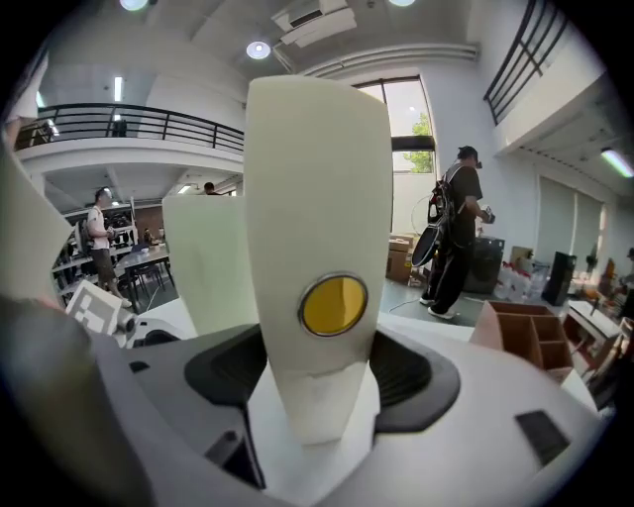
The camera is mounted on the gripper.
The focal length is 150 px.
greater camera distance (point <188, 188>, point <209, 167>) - point <188, 188>
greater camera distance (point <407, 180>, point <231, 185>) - point <231, 185>
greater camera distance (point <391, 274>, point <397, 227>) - point <397, 227>
